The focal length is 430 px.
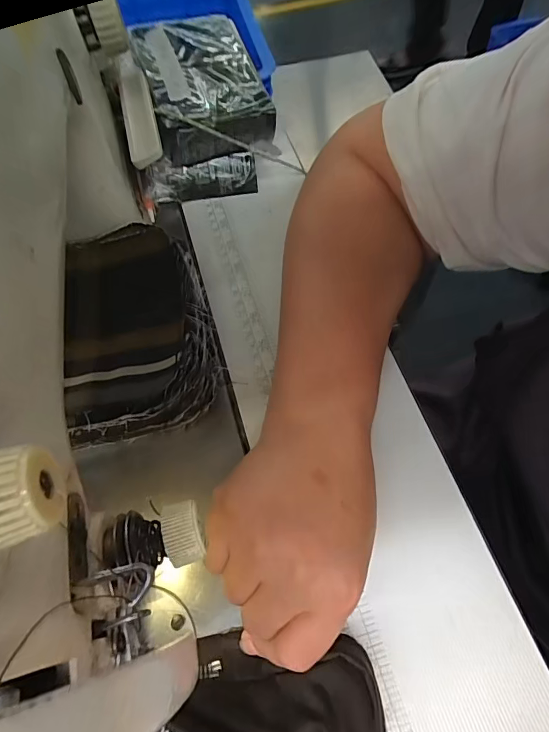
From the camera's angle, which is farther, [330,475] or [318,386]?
[318,386]

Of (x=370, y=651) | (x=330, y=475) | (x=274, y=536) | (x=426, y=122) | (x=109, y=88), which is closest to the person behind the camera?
(x=274, y=536)

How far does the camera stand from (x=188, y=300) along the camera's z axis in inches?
10.33

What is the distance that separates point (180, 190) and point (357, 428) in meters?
0.267

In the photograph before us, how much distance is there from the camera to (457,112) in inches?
9.41

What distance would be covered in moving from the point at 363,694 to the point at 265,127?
0.379 metres

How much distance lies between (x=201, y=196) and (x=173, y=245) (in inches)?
5.28

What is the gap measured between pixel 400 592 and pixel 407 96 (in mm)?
301

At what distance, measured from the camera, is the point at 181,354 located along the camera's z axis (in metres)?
0.241

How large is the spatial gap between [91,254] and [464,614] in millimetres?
311

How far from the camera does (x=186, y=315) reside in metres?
0.255

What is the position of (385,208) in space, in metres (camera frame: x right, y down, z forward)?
(0.072, -0.102, 0.277)

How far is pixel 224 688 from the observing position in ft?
0.695

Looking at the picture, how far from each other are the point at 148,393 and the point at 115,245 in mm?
110

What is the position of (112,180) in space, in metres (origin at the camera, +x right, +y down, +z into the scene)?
(-0.112, -0.128, 0.294)

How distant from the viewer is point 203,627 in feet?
0.776

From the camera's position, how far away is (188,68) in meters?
0.353

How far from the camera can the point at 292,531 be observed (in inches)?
7.33

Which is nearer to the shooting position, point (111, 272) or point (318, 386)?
point (318, 386)

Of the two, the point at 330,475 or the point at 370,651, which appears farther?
the point at 370,651

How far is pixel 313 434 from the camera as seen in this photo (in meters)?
0.223

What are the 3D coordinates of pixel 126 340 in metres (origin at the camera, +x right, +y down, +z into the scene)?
(-0.089, -0.015, 0.256)

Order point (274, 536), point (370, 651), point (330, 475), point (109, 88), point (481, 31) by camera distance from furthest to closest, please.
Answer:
point (481, 31) → point (109, 88) → point (370, 651) → point (330, 475) → point (274, 536)
